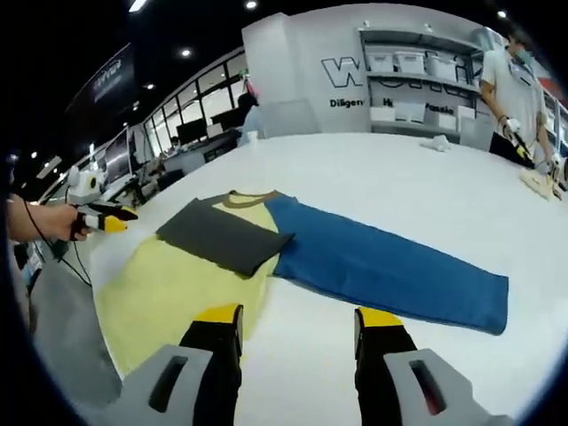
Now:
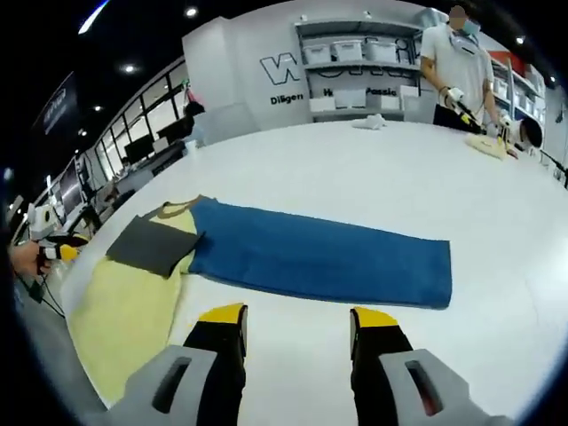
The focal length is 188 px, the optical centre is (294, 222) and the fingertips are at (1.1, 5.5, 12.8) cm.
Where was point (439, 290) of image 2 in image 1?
[497, 317]
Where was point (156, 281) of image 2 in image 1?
[228, 277]
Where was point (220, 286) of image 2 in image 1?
[313, 295]
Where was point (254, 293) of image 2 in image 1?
[352, 307]
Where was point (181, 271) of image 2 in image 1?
[267, 273]
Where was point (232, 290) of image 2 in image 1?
[328, 301]
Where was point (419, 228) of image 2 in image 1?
[481, 257]
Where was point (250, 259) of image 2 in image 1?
[346, 271]
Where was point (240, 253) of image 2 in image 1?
[333, 262]
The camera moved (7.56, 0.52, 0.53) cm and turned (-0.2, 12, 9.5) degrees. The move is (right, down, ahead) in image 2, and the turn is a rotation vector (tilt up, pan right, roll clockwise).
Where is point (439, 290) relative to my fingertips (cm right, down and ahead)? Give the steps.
Same point in image 1: (497, 317)
Lens distortion: too large to triangulate
Depth ≈ 13.1 cm
Right of the camera ≈ 13.9 cm
Down from the camera ≈ 6.4 cm
From the fingertips = (right, down, depth) − fingertips = (13.9, 6.4, 13.1) − (1.1, 5.5, 12.8) = (12.8, 0.9, 0.3) cm
Would the fingertips close on that exact spot? no
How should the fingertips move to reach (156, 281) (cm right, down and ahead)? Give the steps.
Same point in image 1: (228, 277)
Lens distortion: too large to triangulate
Depth ≈ 20.1 cm
Right of the camera ≈ -19.1 cm
Down from the camera ≈ 8.2 cm
From the fingertips = (right, down, depth) − fingertips = (-19.1, 8.2, 20.1) − (1.1, 5.5, 12.8) = (-20.2, 2.7, 7.3) cm
Would the fingertips close on that exact spot? no
